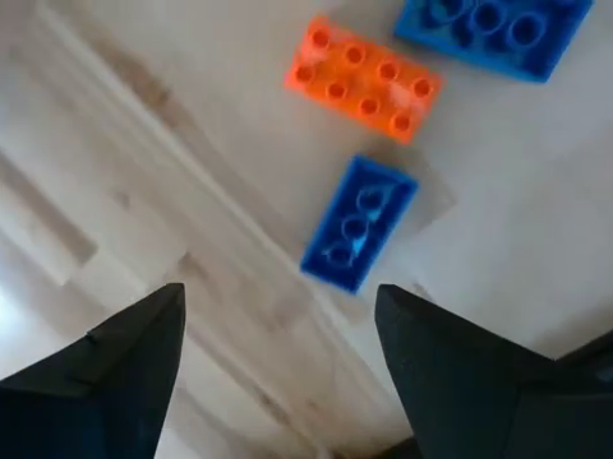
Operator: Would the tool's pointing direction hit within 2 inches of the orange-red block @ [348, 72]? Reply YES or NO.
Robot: NO
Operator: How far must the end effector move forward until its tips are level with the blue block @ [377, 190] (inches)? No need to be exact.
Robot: About 4 inches, forward only.
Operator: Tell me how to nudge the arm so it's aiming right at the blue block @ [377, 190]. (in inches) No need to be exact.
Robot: Slide 2 inches to the right and 0 inches up.
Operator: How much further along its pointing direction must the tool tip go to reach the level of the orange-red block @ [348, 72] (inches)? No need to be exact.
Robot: It's 4 inches.
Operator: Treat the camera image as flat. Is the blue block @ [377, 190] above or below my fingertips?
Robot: The blue block @ [377, 190] appears above the fingertips in the camera image.
